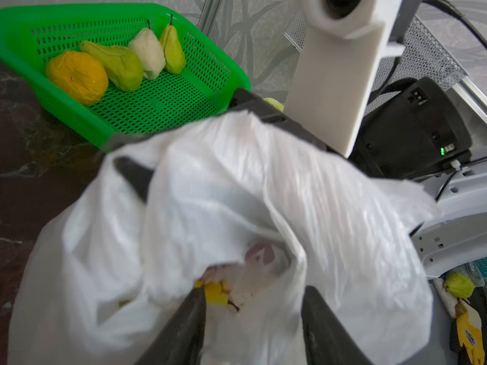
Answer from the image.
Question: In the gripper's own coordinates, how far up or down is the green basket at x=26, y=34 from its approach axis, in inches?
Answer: 5.0 inches up

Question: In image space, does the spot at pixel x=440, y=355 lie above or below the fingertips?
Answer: below

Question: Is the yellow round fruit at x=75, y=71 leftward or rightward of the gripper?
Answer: left

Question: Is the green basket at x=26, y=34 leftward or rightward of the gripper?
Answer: left

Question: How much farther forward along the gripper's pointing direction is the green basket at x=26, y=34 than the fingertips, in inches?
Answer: 10.0 inches

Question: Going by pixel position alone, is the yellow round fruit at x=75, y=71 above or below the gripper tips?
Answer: above

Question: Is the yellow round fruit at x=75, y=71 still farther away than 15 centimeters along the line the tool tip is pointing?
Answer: yes

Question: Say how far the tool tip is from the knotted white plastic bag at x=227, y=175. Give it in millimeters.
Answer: 58 millimeters

